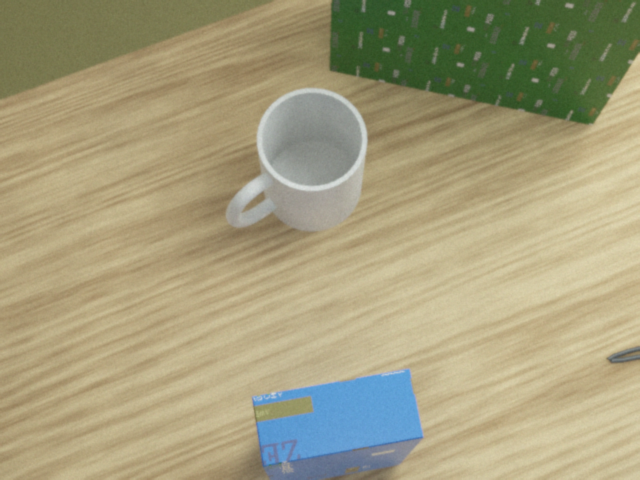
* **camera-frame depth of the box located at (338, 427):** 581 mm.
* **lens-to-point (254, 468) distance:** 747 mm.
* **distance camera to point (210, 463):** 747 mm.
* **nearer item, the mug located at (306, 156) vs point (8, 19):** The mug located at (306, 156).
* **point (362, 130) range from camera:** 719 mm.
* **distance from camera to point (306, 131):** 793 mm.
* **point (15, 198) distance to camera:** 802 mm.
